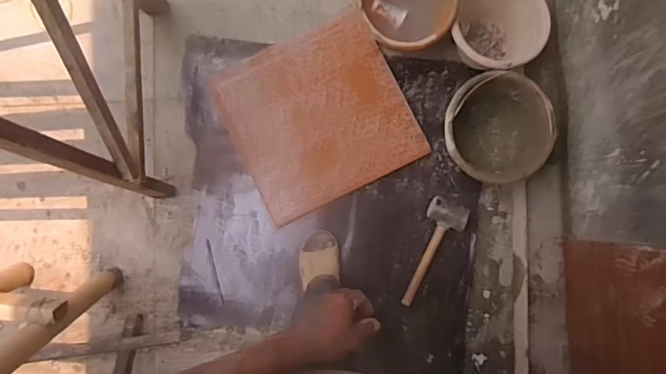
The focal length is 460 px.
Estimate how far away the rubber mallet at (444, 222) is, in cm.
126.0
